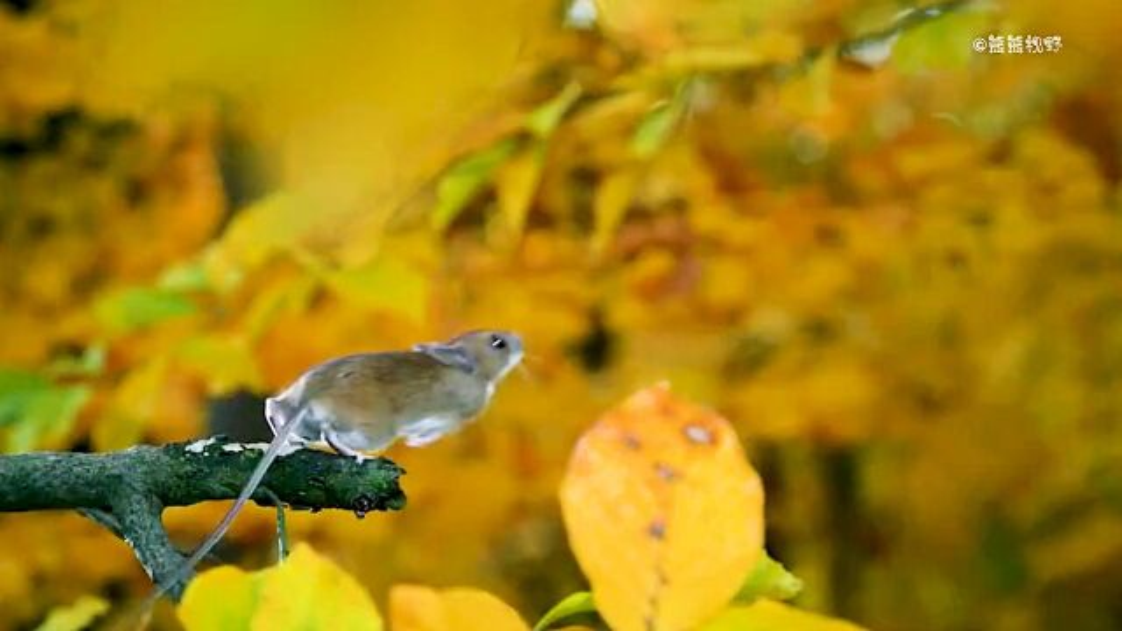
1. Along the viewing direction, how far away is the mouse at (x=377, y=407)?
approx. 26 inches
